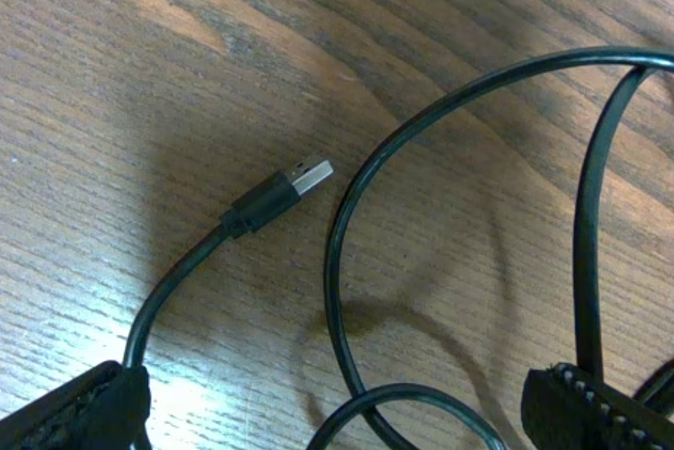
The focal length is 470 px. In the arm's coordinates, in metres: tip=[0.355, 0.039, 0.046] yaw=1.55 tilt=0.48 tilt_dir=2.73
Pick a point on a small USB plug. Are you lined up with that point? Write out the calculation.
Small USB plug: pixel (286, 187)
Spot straight below the gripper: (301, 326)
Error right in the image: about -0.006 m
Error up in the image: about 0.043 m
Image right, in the arm's axes = (cos(yaw), sin(yaw)) = (cos(1.55), sin(1.55)) = (0.021, 1.000)
Image up, in the arm's axes = (-sin(yaw), cos(yaw)) = (-1.000, 0.021)
Move = error right * image right + error up * image up = -0.006 * (0.021, 1.000) + 0.043 * (-1.000, 0.021) = (-0.043, -0.005) m
New position = tip + move = (0.355, 0.039) + (-0.043, -0.005) = (0.312, 0.034) m
Distance to move = sqrt((-0.043)^2 + (-0.005)^2) = 0.043 m
Lined up (within 0.02 m)? 0.043 >= 0.02, so no
